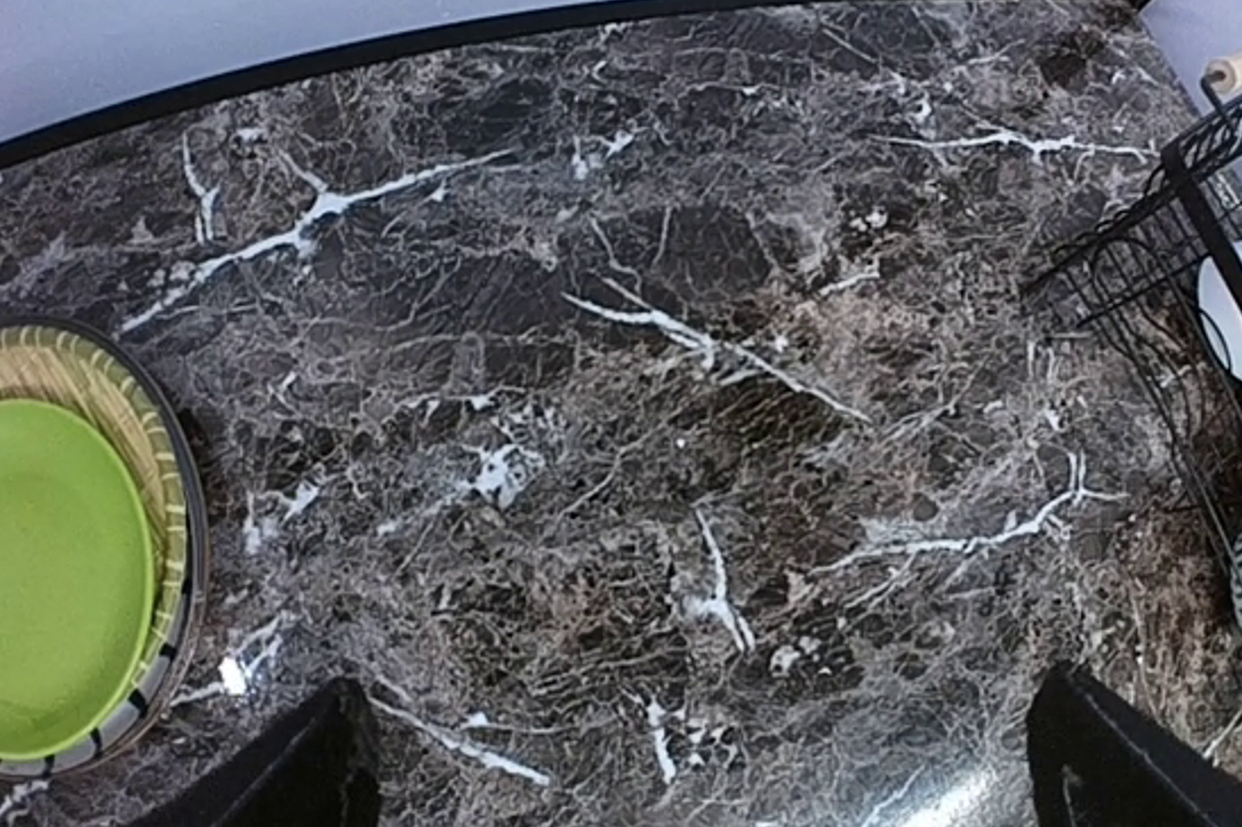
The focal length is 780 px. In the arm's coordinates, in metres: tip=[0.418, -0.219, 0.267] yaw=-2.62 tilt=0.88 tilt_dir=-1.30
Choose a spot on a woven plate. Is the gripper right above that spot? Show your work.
Woven plate: at (64, 365)
Spot straight below the gripper: (536, 668)
Offset right in the image ≈ -0.224 m
Offset up in the image ≈ 0.101 m
Image right, in the arm's axes = (cos(yaw), sin(yaw)) = (cos(-2.62), sin(-2.62)) = (-0.867, -0.498)
Image up, in the arm's axes = (-sin(yaw), cos(yaw)) = (0.498, -0.867)
Move = offset right × image right + offset up × image up = -0.224 × (-0.867, -0.498) + 0.101 × (0.498, -0.867) = (0.245, 0.024) m
New position = tip + move = (0.418, -0.219) + (0.245, 0.024) = (0.663, -0.195) m
Distance to move = √(0.245² + 0.024²) = 0.246 m
Lined up (within 0.02 m)? 0.246 ≥ 0.02, so no
